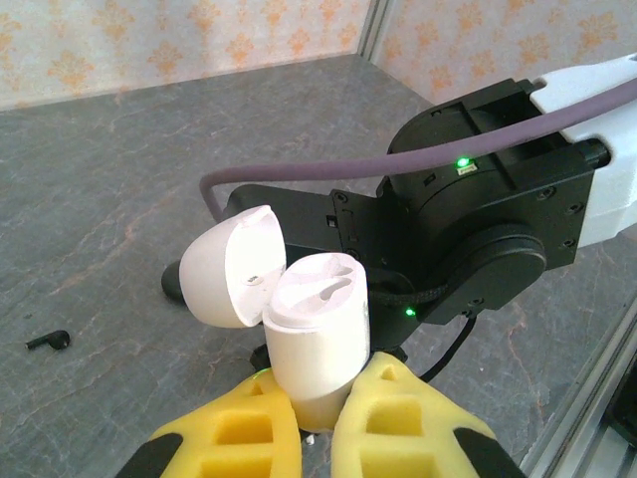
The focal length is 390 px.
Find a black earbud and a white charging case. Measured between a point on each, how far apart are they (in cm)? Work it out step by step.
Black earbud: at (49, 342), depth ≈ 33.2 cm
White charging case: at (320, 323), depth ≈ 7.2 cm
Difference across the image ≈ 23.9 cm
Depth difference = 33.2 − 7.2 = 26.0 cm
Distance = √(difference across the image² + depth difference²) = √(23.9² + 26.0²) = 35.3 cm
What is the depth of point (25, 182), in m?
0.447
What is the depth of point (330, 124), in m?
0.670
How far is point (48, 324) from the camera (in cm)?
34.8
